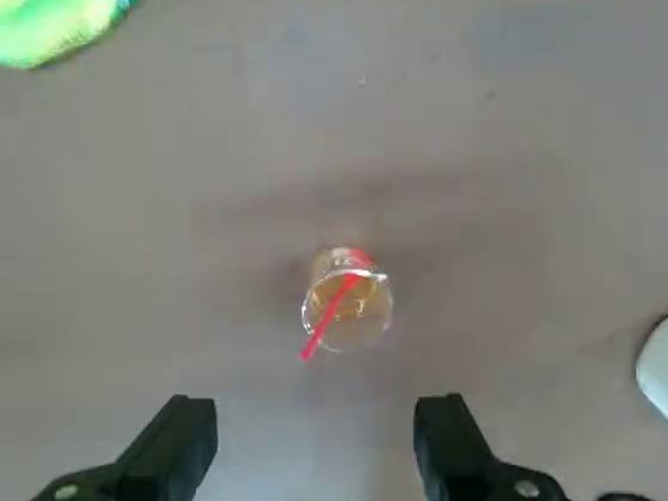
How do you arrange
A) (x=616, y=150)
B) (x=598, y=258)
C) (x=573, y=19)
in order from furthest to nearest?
1. (x=598, y=258)
2. (x=616, y=150)
3. (x=573, y=19)

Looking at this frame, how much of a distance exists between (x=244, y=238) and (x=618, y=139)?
1.287ft

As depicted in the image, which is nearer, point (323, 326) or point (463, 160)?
point (323, 326)

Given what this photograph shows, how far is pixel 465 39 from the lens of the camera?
0.430m

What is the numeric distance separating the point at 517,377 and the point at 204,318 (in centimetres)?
36.4

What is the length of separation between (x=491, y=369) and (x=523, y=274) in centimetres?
11.9

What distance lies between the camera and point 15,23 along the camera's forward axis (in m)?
0.378

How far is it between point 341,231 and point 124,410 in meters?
0.325

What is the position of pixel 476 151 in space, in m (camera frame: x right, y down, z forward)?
(0.142, -0.098, 0.460)

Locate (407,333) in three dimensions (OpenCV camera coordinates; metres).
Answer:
(0.082, 0.093, 0.515)

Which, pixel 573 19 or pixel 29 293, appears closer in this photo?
pixel 573 19

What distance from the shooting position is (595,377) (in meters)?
0.539

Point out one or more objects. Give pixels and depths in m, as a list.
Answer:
- measuring cup (345,298): 0.452 m

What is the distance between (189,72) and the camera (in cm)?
43.4

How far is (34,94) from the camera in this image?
43.6 cm

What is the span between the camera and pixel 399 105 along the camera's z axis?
0.446 m

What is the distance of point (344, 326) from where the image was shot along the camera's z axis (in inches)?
17.27

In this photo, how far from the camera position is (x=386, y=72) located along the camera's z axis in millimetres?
438
